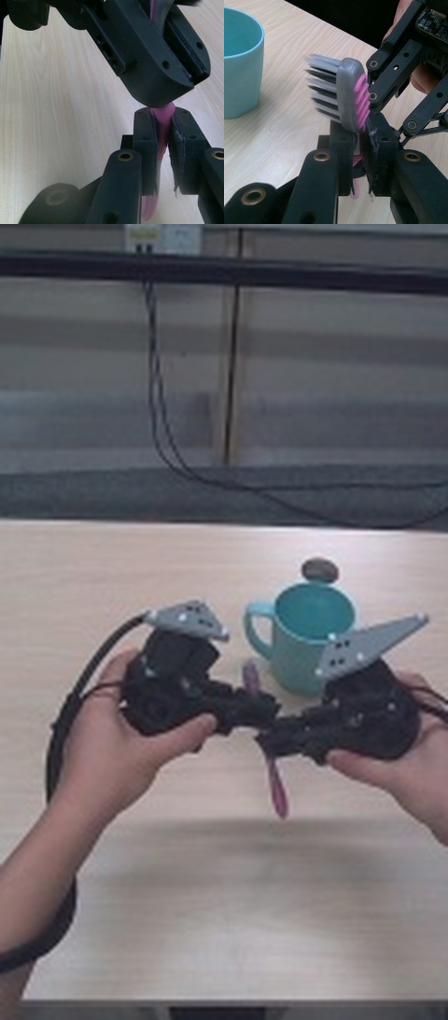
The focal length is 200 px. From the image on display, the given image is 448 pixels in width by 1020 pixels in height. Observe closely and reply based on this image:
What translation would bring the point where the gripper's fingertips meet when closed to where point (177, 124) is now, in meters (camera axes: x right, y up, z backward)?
(0.003, 0.001, 0.025)

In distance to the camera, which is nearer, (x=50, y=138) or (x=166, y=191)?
(x=166, y=191)

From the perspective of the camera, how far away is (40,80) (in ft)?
1.078

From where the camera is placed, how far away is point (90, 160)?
9.04 inches

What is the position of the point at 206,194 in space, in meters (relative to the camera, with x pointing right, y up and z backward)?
(0.033, -0.029, -0.067)

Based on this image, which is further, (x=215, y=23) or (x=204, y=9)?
(x=204, y=9)

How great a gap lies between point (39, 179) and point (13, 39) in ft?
0.985

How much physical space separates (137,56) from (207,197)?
0.054 metres

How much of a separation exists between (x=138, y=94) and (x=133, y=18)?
0.091 ft

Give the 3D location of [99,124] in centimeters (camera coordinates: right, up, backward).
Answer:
(-1.4, -1.5, -25.3)

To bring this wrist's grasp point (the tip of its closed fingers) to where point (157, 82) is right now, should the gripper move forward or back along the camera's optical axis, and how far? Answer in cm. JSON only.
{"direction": "back", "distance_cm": 4.4}

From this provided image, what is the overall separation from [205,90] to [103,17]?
0.205 m

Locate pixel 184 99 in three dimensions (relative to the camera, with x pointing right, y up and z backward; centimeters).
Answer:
(8.9, 1.6, -24.1)

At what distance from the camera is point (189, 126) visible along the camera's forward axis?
0.082m

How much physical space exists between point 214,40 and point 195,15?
71 mm

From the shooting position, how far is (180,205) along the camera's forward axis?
180 mm

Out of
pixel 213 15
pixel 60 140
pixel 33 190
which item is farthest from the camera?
pixel 213 15

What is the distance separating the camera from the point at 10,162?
257 mm

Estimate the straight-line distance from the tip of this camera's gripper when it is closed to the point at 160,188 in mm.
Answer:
110

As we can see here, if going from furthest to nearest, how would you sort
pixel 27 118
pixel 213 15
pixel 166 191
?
pixel 213 15
pixel 27 118
pixel 166 191

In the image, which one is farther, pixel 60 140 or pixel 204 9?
pixel 204 9

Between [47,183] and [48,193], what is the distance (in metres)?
0.183

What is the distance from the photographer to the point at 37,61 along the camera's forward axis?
36.1 centimetres

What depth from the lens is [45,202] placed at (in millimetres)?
58

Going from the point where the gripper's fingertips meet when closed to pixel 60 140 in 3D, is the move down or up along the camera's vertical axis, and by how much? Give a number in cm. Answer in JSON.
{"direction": "down", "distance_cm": 2.8}

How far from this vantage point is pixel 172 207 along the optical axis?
0.181 meters

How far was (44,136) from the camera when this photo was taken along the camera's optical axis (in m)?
0.265
